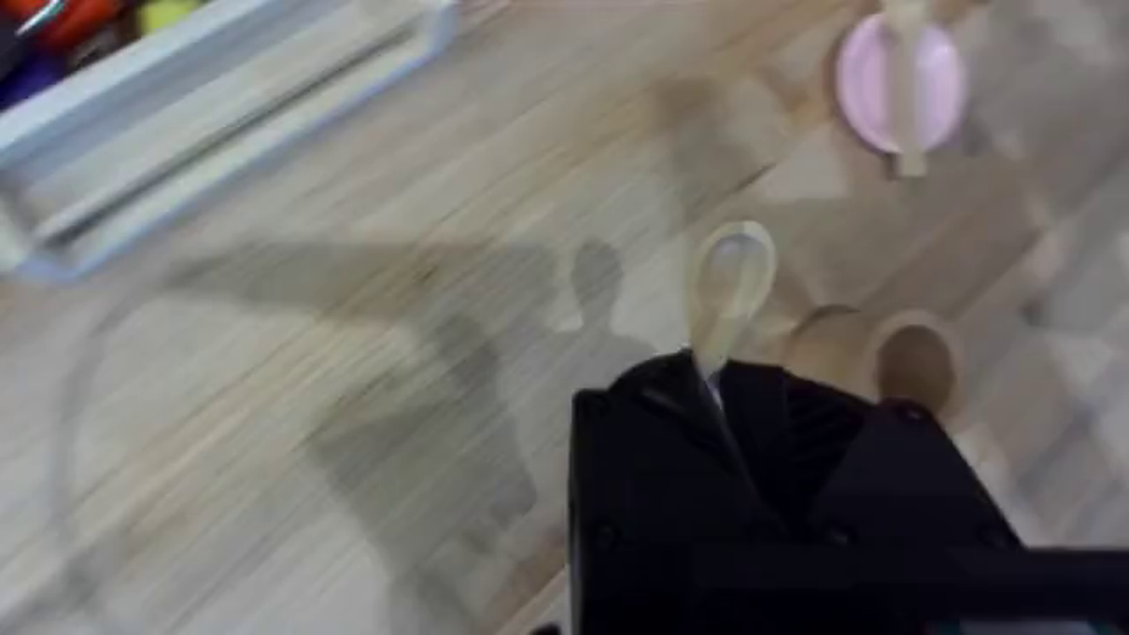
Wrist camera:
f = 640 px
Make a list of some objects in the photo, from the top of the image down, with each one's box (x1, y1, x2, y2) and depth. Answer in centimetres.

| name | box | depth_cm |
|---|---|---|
| wooden stick | [884, 0, 928, 178] | 34.5 |
| white tray | [0, 0, 457, 280] | 25.0 |
| pink plate | [836, 14, 967, 153] | 34.9 |
| brown cardboard tube | [783, 307, 961, 420] | 31.1 |

